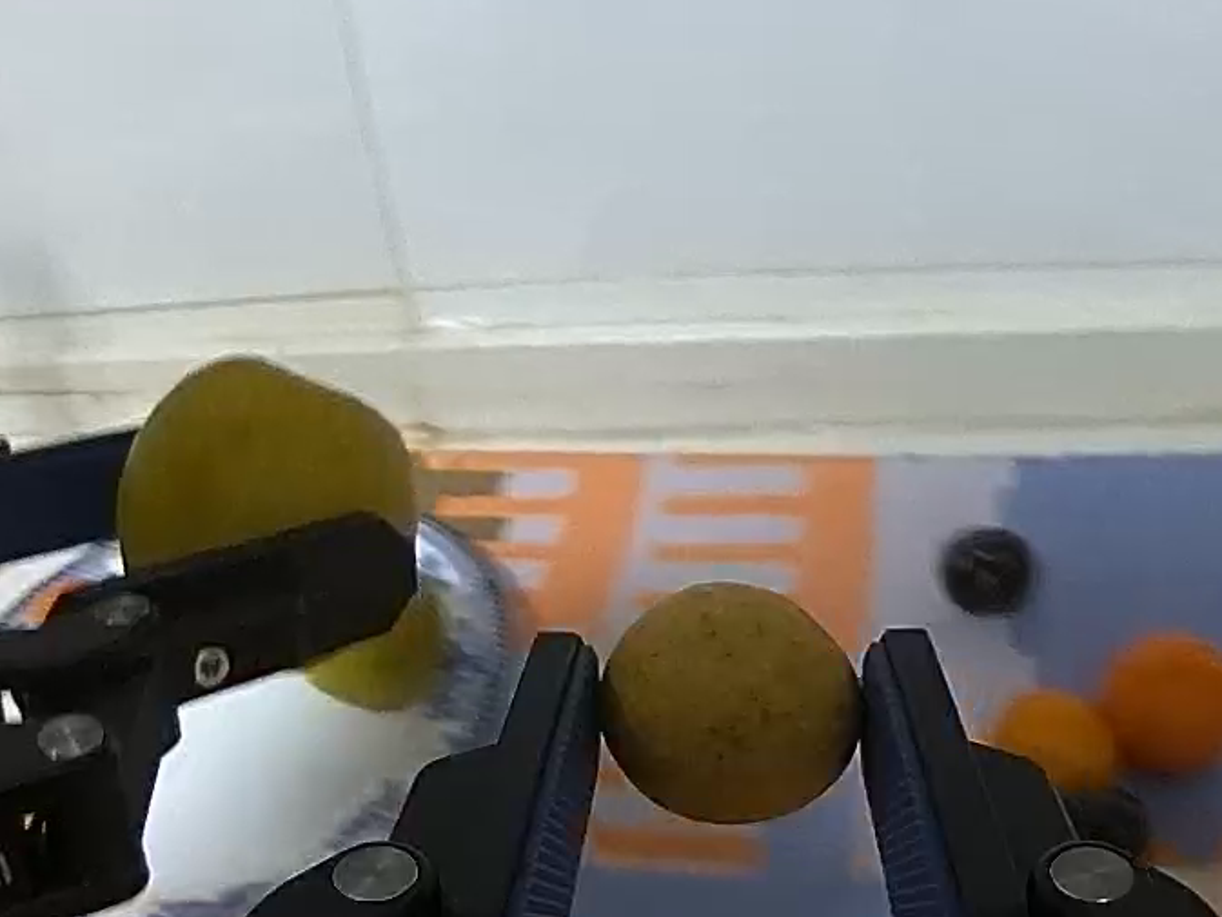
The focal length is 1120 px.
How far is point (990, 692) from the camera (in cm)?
31.2
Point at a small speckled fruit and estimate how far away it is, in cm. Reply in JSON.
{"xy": [732, 703], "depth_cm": 11.1}
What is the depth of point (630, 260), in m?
0.43
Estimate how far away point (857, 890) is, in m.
0.26
